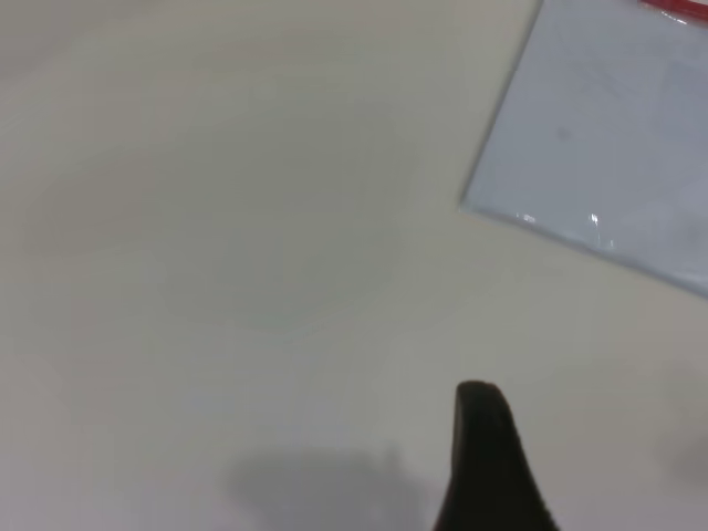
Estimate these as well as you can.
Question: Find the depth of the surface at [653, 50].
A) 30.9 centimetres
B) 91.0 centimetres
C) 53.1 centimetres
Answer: C)

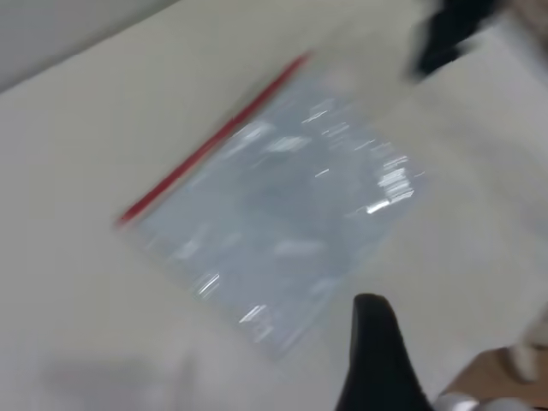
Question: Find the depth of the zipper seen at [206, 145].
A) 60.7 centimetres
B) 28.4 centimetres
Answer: A)

